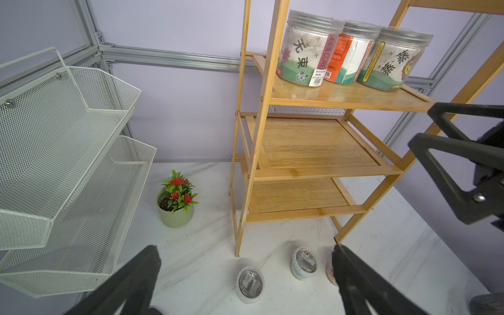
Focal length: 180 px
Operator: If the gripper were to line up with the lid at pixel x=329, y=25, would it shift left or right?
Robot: right
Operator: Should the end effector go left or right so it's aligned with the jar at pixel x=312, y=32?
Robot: right
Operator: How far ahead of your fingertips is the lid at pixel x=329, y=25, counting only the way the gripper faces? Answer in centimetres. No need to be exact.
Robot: roughly 18 cm
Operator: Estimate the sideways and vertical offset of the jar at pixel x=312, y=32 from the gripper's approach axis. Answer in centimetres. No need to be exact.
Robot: 7 cm to the right, 11 cm up
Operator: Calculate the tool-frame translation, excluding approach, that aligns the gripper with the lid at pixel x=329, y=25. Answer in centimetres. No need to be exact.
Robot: 9 cm to the right, 12 cm up
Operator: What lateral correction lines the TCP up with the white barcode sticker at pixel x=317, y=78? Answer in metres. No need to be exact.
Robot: 0.10 m to the right
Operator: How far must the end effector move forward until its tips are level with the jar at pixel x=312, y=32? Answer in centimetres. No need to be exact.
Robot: roughly 18 cm
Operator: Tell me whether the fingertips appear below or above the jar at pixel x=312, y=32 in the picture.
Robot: below
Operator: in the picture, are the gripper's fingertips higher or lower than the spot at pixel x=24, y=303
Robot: higher
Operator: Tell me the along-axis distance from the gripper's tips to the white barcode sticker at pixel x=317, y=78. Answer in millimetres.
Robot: roughly 222 mm
